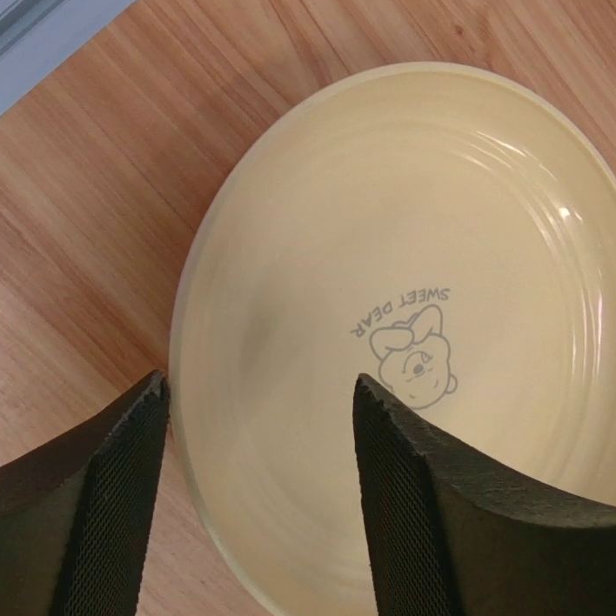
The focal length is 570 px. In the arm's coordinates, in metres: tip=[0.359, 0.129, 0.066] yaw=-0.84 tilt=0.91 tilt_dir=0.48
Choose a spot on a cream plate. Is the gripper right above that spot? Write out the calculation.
Cream plate: pixel (418, 251)
Where the gripper would land: (227, 372)
Offset right in the picture ≈ 0.074 m
Offset up in the picture ≈ 0.042 m
Picture right, in the arm's axes = (cos(yaw), sin(yaw)) = (cos(-0.84), sin(-0.84)) = (0.667, -0.745)
Picture up, in the arm's axes = (-sin(yaw), cos(yaw)) = (0.745, 0.667)
Move = offset right × picture right + offset up × picture up = 0.074 × (0.667, -0.745) + 0.042 × (0.745, 0.667) = (0.081, -0.027) m
Target = tip + move = (0.359, 0.129) + (0.081, -0.027) = (0.440, 0.102) m
Distance to move = √(0.081² + (-0.027)²) = 0.085 m
Lined up (within 0.02 m)? 0.085 ≥ 0.02, so no
